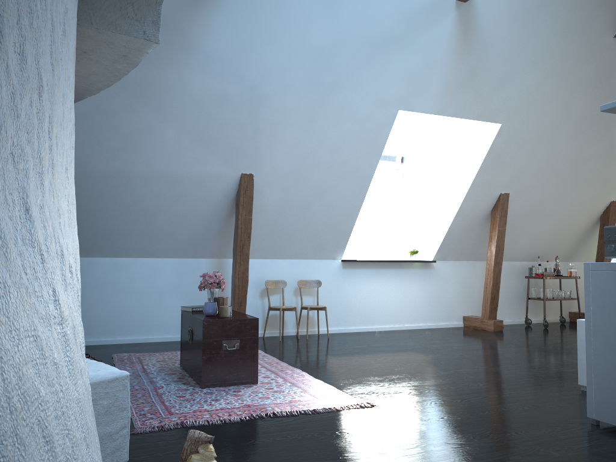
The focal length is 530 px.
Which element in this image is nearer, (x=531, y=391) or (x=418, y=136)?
(x=531, y=391)

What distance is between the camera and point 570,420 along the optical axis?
3.11 meters

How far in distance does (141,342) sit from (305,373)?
2479mm

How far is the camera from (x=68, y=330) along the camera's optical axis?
1.94 ft

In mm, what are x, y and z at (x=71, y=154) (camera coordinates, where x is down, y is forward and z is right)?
(-120, 835, -370)

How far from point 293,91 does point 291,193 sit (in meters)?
1.24

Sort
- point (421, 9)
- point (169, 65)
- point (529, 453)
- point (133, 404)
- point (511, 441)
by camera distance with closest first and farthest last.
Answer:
point (529, 453) → point (511, 441) → point (133, 404) → point (169, 65) → point (421, 9)

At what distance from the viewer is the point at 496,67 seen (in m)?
5.87

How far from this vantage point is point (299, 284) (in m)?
6.63

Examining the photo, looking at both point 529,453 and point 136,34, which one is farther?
point 529,453

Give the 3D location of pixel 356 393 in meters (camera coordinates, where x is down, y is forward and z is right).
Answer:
(1.13, 3.72, 0.34)

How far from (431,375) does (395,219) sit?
19749 millimetres

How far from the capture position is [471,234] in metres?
7.50

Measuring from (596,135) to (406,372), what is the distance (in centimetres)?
460

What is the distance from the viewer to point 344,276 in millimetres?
7036

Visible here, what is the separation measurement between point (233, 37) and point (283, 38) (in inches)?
18.2

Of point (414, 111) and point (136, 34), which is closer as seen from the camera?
point (136, 34)

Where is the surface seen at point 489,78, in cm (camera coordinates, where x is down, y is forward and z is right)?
(-170, 593, 202)

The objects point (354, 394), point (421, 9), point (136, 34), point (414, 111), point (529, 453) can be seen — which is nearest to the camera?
point (136, 34)

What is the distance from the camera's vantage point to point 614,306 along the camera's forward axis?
292cm

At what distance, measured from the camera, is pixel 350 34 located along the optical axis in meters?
5.14

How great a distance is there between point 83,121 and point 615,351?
455cm

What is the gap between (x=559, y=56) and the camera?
238 inches
